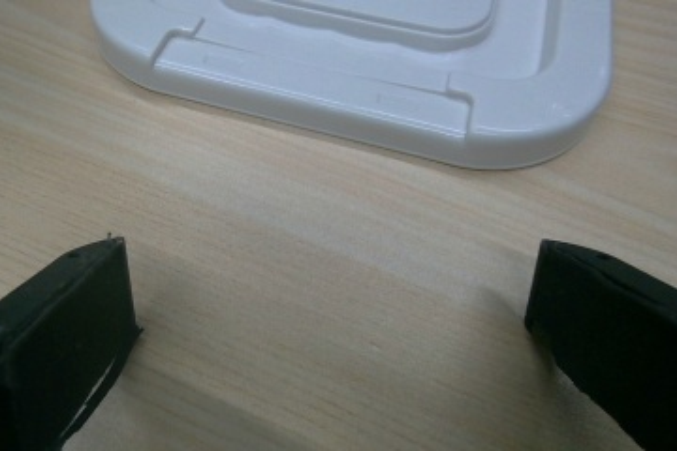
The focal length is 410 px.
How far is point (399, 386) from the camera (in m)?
0.090
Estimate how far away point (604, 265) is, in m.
0.068
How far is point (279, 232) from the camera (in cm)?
10.8
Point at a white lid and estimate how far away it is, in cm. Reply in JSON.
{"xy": [382, 93], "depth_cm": 11.6}
